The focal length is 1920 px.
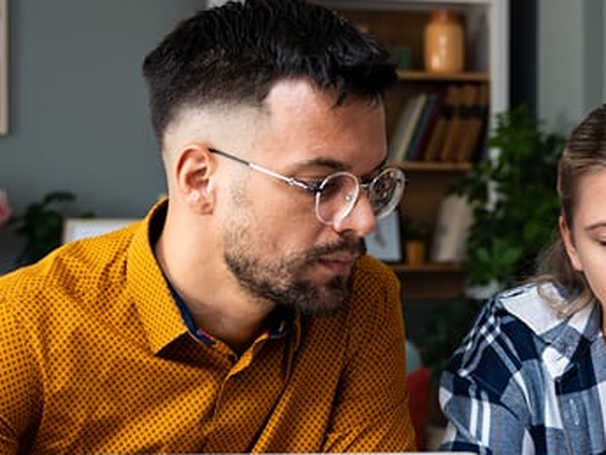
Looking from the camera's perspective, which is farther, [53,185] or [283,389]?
[53,185]

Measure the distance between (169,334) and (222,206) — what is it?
0.15 m

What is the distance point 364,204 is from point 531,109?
4436 mm

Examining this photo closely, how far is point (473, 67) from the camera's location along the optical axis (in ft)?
21.4

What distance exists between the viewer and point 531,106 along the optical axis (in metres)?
6.50

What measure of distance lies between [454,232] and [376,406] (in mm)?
4276

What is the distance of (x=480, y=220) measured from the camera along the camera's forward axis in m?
5.76

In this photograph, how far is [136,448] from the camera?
2032mm

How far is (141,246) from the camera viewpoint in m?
2.10

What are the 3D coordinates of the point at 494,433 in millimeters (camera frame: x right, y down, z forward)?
(200, 216, 2005)

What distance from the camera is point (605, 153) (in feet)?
6.70

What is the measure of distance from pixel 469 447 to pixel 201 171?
1.36 ft

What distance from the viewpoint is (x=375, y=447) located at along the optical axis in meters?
2.11

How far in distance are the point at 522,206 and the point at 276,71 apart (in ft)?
11.7

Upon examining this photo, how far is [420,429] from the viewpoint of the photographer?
438cm

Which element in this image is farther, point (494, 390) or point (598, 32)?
point (598, 32)

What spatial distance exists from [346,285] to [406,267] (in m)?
4.32

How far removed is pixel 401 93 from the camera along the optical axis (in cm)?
653

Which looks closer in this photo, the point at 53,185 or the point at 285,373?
the point at 285,373

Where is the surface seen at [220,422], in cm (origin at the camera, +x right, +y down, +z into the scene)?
(-9, 21, 206)

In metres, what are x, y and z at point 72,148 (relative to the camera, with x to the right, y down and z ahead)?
(-0.76, -0.26, 6.62)
